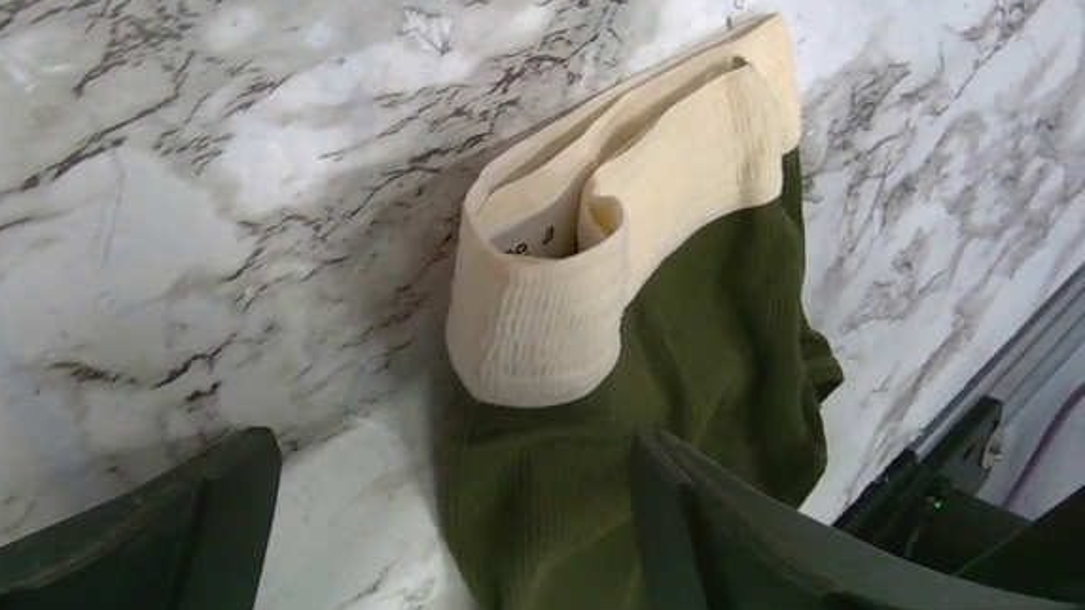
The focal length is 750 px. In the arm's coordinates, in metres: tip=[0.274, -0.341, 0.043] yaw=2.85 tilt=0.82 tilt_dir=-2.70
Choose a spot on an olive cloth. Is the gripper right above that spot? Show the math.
Olive cloth: at (675, 182)
Where the gripper would land: (379, 403)
Gap right in the image ~ 0.074 m
Gap up in the image ~ 0.045 m
Image right, in the arm's axes = (cos(yaw), sin(yaw)) = (cos(2.85), sin(2.85)) = (-0.958, 0.287)
Image up, in the arm's axes = (-sin(yaw), cos(yaw)) = (-0.287, -0.958)
Move = gap right * image right + gap up * image up = 0.074 * (-0.958, 0.287) + 0.045 * (-0.287, -0.958) = (-0.084, -0.022) m
New position = tip + move = (0.274, -0.341) + (-0.084, -0.022) = (0.190, -0.363) m
Length of the move = sqrt((-0.084)**2 + (-0.022)**2) = 0.087 m
Lined up (within 0.02 m)? 0.087 >= 0.02, so no
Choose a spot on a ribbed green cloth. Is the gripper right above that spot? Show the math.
Ribbed green cloth: at (726, 368)
Where the gripper would land: (379, 403)
Gap right in the image ~ 0.102 m
Gap up in the image ~ -0.011 m, after correcting for the viewing angle (in raw pixels, the point is above the landing spot)
Image right, in the arm's axes = (cos(yaw), sin(yaw)) = (cos(2.85), sin(2.85)) = (-0.958, 0.287)
Image up, in the arm's axes = (-sin(yaw), cos(yaw)) = (-0.287, -0.958)
Move = gap right * image right + gap up * image up = 0.102 * (-0.958, 0.287) + (-0.011) * (-0.287, -0.958) = (-0.095, 0.040) m
New position = tip + move = (0.274, -0.341) + (-0.095, 0.040) = (0.179, -0.301) m
Length of the move = sqrt((-0.095)**2 + 0.040**2) = 0.103 m
Lined up (within 0.02 m)? 0.103 >= 0.02, so no
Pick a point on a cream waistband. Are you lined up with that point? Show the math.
Cream waistband: at (578, 213)
Where the gripper would land: (379, 403)
Gap right in the image ~ 0.042 m
Gap up in the image ~ 0.041 m
Image right, in the arm's axes = (cos(yaw), sin(yaw)) = (cos(2.85), sin(2.85)) = (-0.958, 0.287)
Image up, in the arm's axes = (-sin(yaw), cos(yaw)) = (-0.287, -0.958)
Move = gap right * image right + gap up * image up = 0.042 * (-0.958, 0.287) + 0.041 * (-0.287, -0.958) = (-0.052, -0.027) m
New position = tip + move = (0.274, -0.341) + (-0.052, -0.027) = (0.222, -0.368) m
Length of the move = sqrt((-0.052)**2 + (-0.027)**2) = 0.059 m
Lined up (within 0.02 m)? 0.059 >= 0.02, so no
